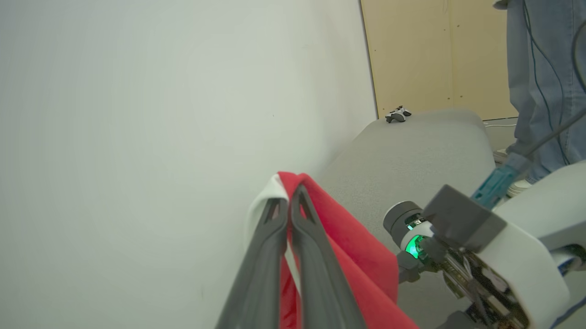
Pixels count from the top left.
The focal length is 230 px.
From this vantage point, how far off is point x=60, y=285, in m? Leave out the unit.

0.485

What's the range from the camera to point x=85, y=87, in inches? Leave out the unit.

20.5

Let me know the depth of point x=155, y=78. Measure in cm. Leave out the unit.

63.5

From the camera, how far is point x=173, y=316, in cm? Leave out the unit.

68.3

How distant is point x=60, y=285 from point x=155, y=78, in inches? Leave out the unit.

22.1

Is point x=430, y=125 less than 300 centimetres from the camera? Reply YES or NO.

YES

